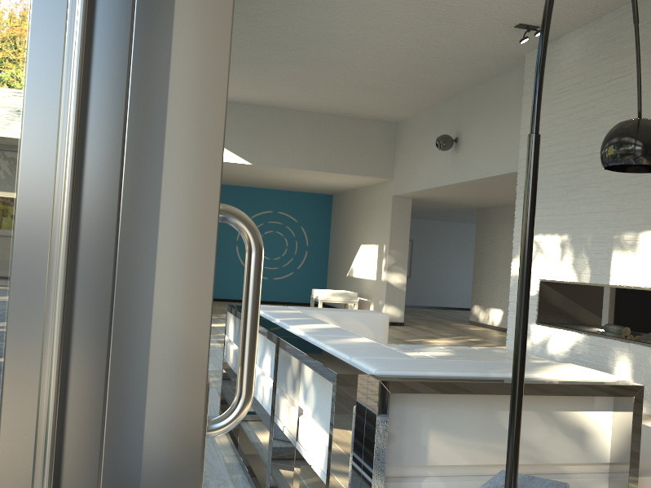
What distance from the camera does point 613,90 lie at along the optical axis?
5628 millimetres

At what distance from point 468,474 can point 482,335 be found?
28.1 feet

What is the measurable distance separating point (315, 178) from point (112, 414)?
10836mm

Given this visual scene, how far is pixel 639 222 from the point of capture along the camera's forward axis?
520 centimetres

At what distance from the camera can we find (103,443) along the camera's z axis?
66cm

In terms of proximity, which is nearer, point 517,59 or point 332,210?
point 517,59

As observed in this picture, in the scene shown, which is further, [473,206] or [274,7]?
[473,206]

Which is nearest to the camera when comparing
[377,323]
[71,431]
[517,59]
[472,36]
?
[71,431]

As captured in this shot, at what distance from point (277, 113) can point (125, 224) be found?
9.93 m

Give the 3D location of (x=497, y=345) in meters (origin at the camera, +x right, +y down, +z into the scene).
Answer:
(2.17, 1.27, 9.03)

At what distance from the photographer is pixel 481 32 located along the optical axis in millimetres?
6467

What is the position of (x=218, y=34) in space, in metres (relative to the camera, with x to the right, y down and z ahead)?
(-0.10, -0.20, 0.68)

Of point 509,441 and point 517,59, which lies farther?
point 517,59

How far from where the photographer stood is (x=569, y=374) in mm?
2014

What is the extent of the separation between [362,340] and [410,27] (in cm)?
458

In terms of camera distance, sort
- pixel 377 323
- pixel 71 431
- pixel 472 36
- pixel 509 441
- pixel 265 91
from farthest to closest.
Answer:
pixel 265 91
pixel 472 36
pixel 377 323
pixel 509 441
pixel 71 431

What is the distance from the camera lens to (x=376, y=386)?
1.77 meters

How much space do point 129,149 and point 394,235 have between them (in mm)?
10264

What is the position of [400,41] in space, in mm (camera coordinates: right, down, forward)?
(715, -1931, 6887)

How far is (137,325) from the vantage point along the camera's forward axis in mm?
665

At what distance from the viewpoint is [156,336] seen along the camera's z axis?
67 centimetres

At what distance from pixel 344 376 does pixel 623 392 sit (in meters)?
0.77

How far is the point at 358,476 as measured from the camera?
1.83 meters
